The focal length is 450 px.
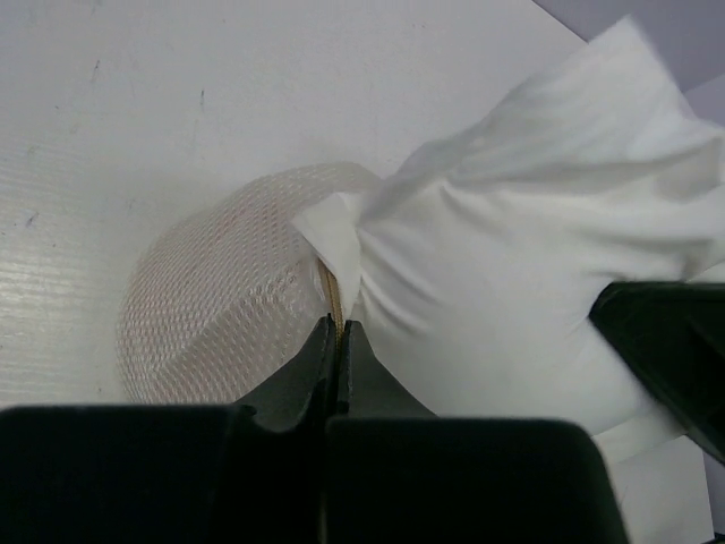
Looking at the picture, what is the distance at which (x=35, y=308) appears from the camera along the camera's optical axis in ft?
0.777

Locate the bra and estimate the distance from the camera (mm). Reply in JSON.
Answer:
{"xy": [532, 249], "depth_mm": 147}

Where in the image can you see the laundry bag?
(214,305)

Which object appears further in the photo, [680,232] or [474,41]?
[474,41]

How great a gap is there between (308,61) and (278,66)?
31 mm

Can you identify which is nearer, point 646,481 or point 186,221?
point 186,221

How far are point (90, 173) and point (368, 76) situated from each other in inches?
9.75

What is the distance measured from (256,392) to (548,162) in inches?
4.43

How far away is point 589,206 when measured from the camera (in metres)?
0.145

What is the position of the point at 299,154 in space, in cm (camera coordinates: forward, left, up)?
(34.5, 4.8, 9.4)

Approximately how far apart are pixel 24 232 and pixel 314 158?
0.198 m

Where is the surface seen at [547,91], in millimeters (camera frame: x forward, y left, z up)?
(133, -57, 56)

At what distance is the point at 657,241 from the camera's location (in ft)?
0.486

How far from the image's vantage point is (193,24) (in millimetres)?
315

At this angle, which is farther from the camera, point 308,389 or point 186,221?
point 186,221

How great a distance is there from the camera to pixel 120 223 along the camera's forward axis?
26.7 centimetres

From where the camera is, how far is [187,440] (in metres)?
0.032

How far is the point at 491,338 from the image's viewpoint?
14.9 centimetres

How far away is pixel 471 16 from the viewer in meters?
0.503
